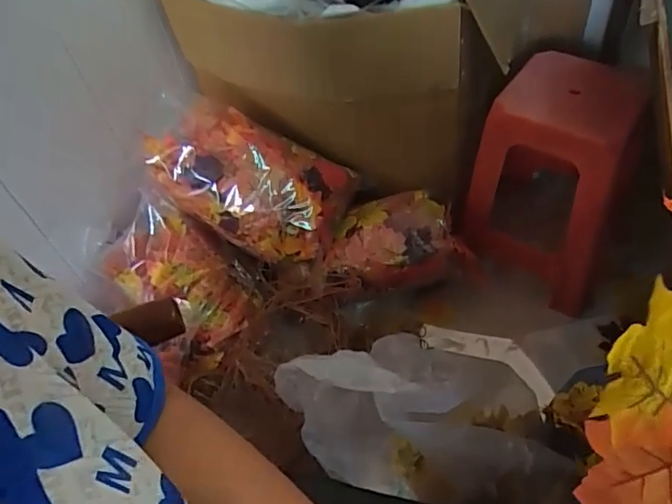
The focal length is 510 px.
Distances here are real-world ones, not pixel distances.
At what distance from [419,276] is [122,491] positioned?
3.155ft

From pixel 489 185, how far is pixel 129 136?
0.80 m

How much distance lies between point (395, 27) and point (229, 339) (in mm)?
722

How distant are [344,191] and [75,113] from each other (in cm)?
61.1

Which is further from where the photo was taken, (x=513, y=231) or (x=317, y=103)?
(x=513, y=231)

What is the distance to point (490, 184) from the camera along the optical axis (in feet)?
3.78

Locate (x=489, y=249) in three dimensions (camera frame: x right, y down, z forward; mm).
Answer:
(389, -8, 1244)

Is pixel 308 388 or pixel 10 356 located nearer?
pixel 10 356

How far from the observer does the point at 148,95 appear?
110.8cm

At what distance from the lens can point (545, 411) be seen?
903 millimetres

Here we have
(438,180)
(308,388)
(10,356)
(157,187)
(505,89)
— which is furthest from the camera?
(438,180)

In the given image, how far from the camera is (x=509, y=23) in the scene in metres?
1.04

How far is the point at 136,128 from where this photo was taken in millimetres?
1140

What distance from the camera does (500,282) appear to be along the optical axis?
1.26 metres

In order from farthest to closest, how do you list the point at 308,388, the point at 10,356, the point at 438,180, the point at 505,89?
the point at 438,180
the point at 505,89
the point at 308,388
the point at 10,356

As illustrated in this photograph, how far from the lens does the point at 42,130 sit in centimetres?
120.4

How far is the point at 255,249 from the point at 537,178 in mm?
651

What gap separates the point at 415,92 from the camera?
107.8cm

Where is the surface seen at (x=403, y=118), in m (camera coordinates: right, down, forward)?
(0.153, -0.298, 1.122)

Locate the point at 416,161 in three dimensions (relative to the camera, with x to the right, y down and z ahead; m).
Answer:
(0.198, -0.219, 1.215)

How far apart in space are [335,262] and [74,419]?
956 mm

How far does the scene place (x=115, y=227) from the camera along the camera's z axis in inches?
50.47
